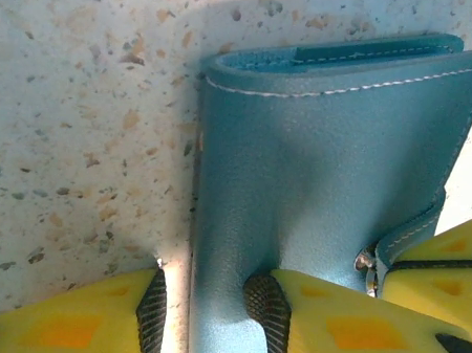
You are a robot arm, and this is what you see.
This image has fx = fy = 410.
<question>Which vertical adjustment, up or down in the camera picture, aims the jaws straight at the wallet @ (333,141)?</question>
<answer>up</answer>
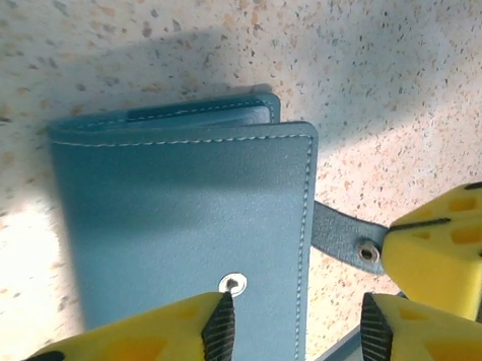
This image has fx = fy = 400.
<question>Which vertical adjustment, up or down in the camera picture, aims the jaws straight at the wallet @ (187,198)?</question>
<answer>up</answer>
